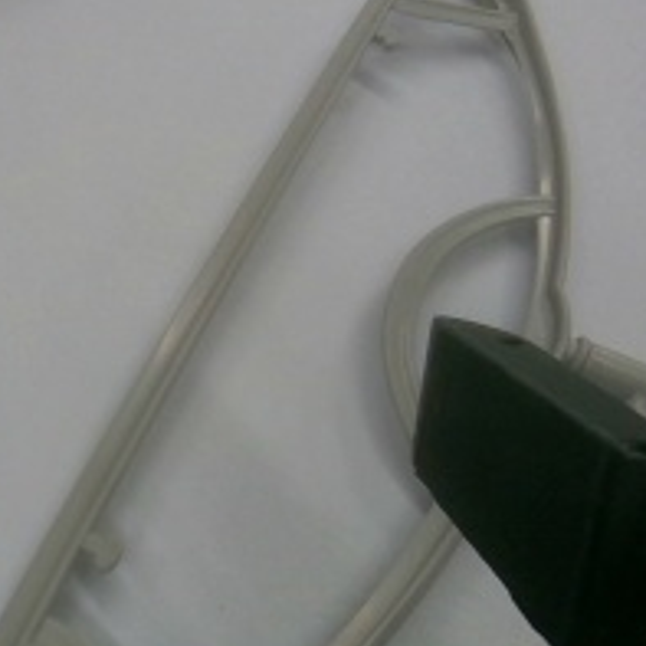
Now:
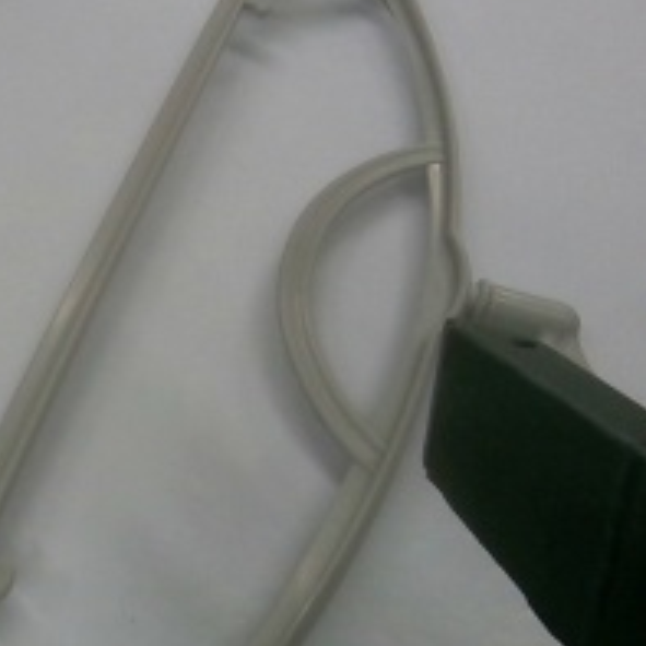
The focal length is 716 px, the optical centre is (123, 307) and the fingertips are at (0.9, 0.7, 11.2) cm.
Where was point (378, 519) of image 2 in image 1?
[458, 548]
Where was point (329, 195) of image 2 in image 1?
[438, 236]
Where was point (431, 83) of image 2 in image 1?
[550, 134]
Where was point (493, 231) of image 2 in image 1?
[599, 289]
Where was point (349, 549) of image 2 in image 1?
[430, 572]
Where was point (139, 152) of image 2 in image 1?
[261, 172]
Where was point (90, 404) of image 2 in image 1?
[198, 405]
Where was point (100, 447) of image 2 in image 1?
[204, 446]
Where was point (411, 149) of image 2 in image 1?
[522, 199]
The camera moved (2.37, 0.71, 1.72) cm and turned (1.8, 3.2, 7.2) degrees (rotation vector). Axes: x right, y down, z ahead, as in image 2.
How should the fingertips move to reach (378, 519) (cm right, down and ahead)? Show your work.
Same point in image 1: (458, 548)
Lens distortion: small
With the camera's turn undone = (458, 548) rotated by (-1.8, -3.2, -7.2) degrees = (442, 526)
Shift in x = 442 - 378 = 64 px
Pixels from centre = 442 - 123 = 319 px
Depth = (focal length · move right - pixels from centre · move ahead) / shift = (716 · 2.37 - 319 · 1.72) / 64 = (1696.92 - 548.68) / 64 = 1148.24 / 64 = 17.9 cm
Right of the camera = (x - centre x) · depth / focal length = (378 - 123) · 17.9 / 716 = 6.4 cm
Down from the camera = (y - centre y) · depth / focal length = (519 - 307) · 17.9 / 716 = 5.3 cm
From the fingertips = (right, down, depth) - fingertips = (6.4, 5.3, 17.9) - (0.9, 0.7, 11.2) = (5.5, 4.6, 6.7) cm
Would the fingertips close on that exact spot? no
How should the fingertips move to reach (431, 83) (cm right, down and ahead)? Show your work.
Same point in image 1: (550, 134)
Lens distortion: small
With the camera's turn undone = (550, 134) rotated by (-1.8, -3.2, -7.2) degrees = (472, 115)
Shift in x = 472 - 431 = 41 px
Pixels from centre = 472 - 123 = 349 px
Depth = (focal length · move right - pixels from centre · move ahead) / shift = (716 · 2.37 - 349 · 1.72) / 41 = (1696.92 - 600.28) / 41 = 1096.64 / 41 = 26.7 cm
Right of the camera = (x - centre x) · depth / focal length = (431 - 123) · 26.7 / 716 = 11.5 cm
Down from the camera = (y - centre y) · depth / focal length = (83 - 307) · 26.7 / 716 = -8.4 cm
From the fingertips = (right, down, depth) - fingertips = (11.5, -8.4, 26.7) - (0.9, 0.7, 11.2) = (10.6, -9.1, 15.5) cm
Would the fingertips close on that exact spot? no
